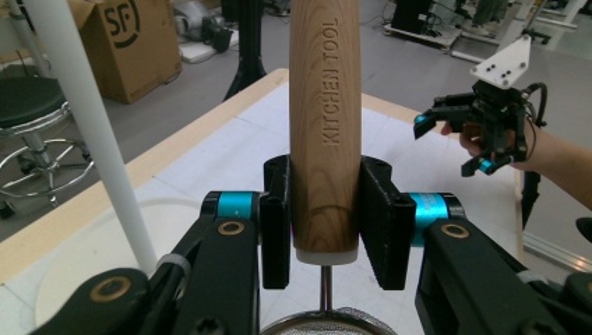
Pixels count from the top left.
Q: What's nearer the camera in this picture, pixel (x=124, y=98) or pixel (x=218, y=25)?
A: pixel (x=124, y=98)
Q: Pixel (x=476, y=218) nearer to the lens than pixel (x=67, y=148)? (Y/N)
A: Y
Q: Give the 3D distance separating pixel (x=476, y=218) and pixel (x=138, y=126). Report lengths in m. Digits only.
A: 1.66
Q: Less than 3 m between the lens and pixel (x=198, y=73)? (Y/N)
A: Y
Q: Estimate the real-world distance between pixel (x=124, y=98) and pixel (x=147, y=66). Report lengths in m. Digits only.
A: 0.24
